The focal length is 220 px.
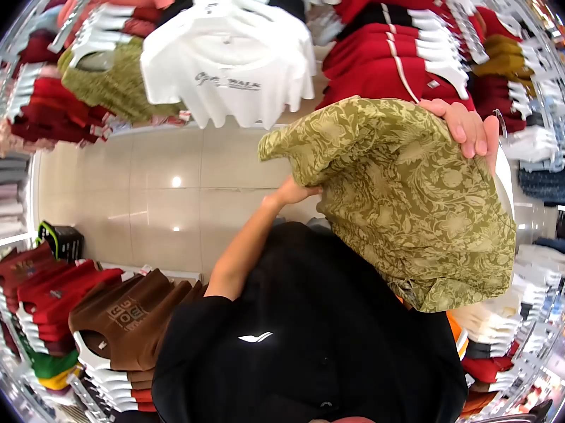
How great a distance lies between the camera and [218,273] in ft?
1.278

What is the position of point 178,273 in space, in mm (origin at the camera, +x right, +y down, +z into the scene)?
(-742, 436, 1397)

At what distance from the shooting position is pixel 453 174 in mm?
163

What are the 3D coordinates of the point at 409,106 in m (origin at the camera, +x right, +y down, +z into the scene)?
(0.103, -0.087, 0.142)

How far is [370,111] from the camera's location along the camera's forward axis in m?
0.144

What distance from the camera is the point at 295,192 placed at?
53.7cm

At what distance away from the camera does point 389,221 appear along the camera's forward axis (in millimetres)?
262

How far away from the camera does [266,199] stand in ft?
1.751

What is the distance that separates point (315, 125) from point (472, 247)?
9.73 inches

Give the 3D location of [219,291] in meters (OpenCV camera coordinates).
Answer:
(-0.114, 0.143, 0.364)

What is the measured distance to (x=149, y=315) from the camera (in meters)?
0.647

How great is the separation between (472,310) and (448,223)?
38.08 inches

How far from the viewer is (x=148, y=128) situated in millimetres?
1325

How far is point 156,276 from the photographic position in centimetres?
93.2
